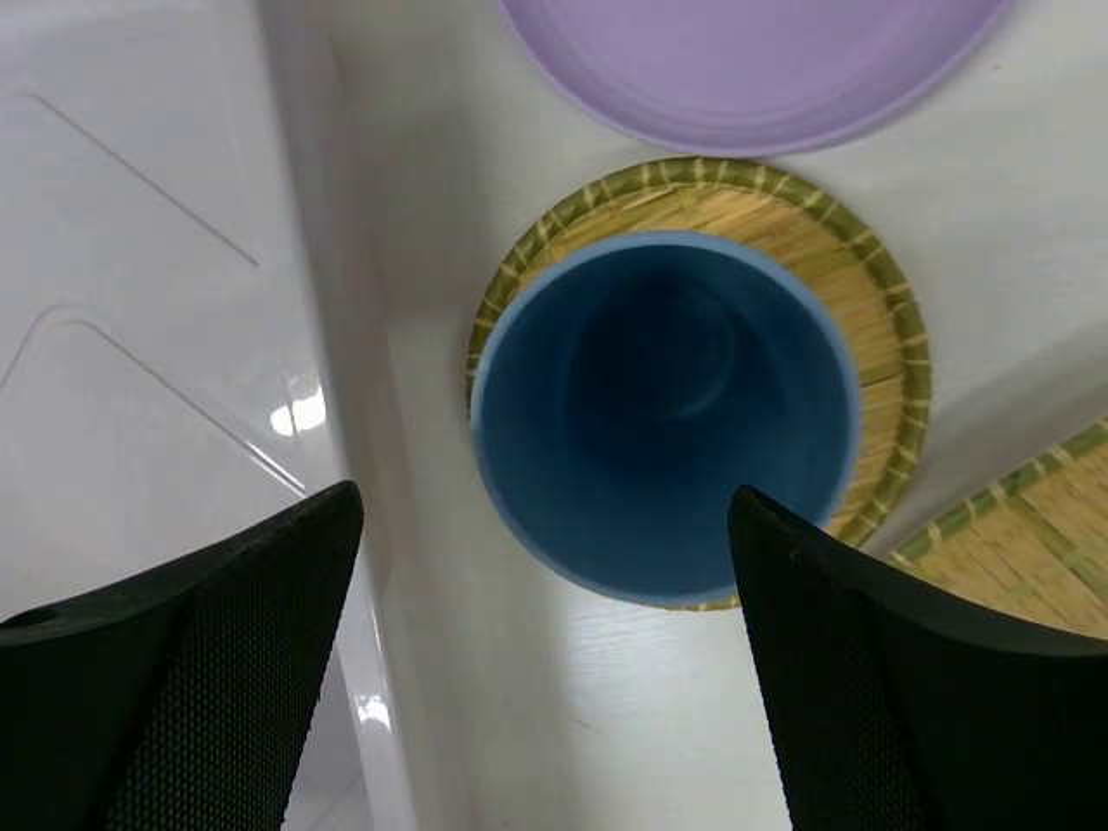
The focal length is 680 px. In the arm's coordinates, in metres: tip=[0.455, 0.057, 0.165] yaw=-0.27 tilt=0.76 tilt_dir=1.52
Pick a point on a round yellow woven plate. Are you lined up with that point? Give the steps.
Round yellow woven plate: pixel (748, 203)
Where the gripper would land, going straight down: (617, 419)
Gap right in the picture ≈ 0.047 m
Gap up in the picture ≈ 0.081 m
Picture right, in the arm's axes = (cos(yaw), sin(yaw)) = (cos(-0.27), sin(-0.27)) = (0.964, -0.267)
Picture up, in the arm's axes = (-sin(yaw), cos(yaw)) = (0.267, 0.964)
Move = gap right × picture right + gap up × picture up = 0.047 × (0.964, -0.267) + 0.081 × (0.267, 0.964) = (0.067, 0.066) m
New position = tip + move = (0.455, 0.057) + (0.067, 0.066) = (0.522, 0.123) m
Distance to move = √(0.067² + 0.066²) = 0.094 m
Lined up (within 0.02 m)? 0.094 ≥ 0.02, so no
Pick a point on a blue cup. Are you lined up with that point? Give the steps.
Blue cup: pixel (667, 371)
Where the gripper would land, going straight down: (617, 419)
Gap right in the picture ≈ 0.018 m
Gap up in the picture ≈ 0.018 m
Picture right, in the arm's axes = (cos(yaw), sin(yaw)) = (cos(-0.27), sin(-0.27)) = (0.964, -0.267)
Picture up, in the arm's axes = (-sin(yaw), cos(yaw)) = (0.267, 0.964)
Move = gap right × picture right + gap up × picture up = 0.018 × (0.964, -0.267) + 0.018 × (0.267, 0.964) = (0.022, 0.013) m
New position = tip + move = (0.455, 0.057) + (0.022, 0.013) = (0.477, 0.070) m
Distance to move = √(0.022² + 0.013²) = 0.026 m
Lined up (within 0.02 m)? 0.026 ≥ 0.02, so no
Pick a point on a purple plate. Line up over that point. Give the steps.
Purple plate: pixel (695, 77)
Where the gripper would land, going straight down: (617, 419)
Gap right in the picture ≈ 0.026 m
Gap up in the picture ≈ 0.131 m
Picture right, in the arm's axes = (cos(yaw), sin(yaw)) = (cos(-0.27), sin(-0.27)) = (0.964, -0.267)
Picture up, in the arm's axes = (-sin(yaw), cos(yaw)) = (0.267, 0.964)
Move = gap right × picture right + gap up × picture up = 0.026 × (0.964, -0.267) + 0.131 × (0.267, 0.964) = (0.060, 0.119) m
New position = tip + move = (0.455, 0.057) + (0.060, 0.119) = (0.515, 0.176) m
Distance to move = √(0.060² + 0.119²) = 0.133 m
Lined up before the move (within 0.02 m)? 0.133 ≥ 0.02, so no
